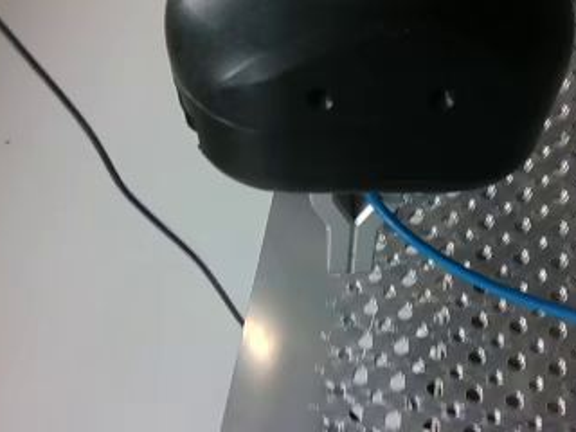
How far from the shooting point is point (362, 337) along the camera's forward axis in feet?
1.01

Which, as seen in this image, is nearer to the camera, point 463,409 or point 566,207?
point 463,409

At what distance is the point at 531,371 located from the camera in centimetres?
28.2

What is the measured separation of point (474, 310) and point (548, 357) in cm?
4.4

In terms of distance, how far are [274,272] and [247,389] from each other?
0.07m

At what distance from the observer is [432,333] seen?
0.980 feet

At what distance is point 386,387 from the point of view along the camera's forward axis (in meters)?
0.29

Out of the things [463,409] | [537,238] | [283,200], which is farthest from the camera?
[283,200]

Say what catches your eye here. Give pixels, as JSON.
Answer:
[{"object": "thin black wire", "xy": [105, 159]}]

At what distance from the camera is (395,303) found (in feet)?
1.02

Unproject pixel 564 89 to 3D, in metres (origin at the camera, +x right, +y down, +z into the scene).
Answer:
(0.174, -0.080, 0.342)

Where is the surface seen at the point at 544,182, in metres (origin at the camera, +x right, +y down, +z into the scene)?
(0.152, -0.020, 0.320)

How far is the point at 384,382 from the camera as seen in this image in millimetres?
294

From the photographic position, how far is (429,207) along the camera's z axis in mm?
329

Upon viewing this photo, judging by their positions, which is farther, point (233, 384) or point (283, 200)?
point (283, 200)

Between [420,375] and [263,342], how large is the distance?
91 millimetres

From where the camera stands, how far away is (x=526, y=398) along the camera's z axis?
0.911ft

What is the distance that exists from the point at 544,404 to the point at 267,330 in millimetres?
154
